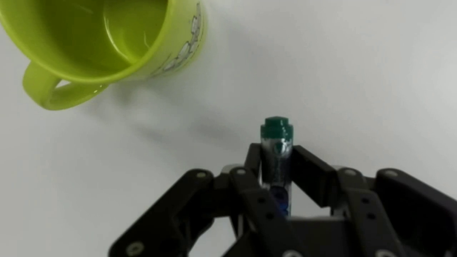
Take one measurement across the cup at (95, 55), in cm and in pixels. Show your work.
True size ≈ 11.7 cm
Opposite edges: (24, 55), (199, 55)
Size in the image = 199 - 24 = 175 px
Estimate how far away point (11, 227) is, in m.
0.261
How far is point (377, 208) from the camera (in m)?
0.092
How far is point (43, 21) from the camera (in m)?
0.140
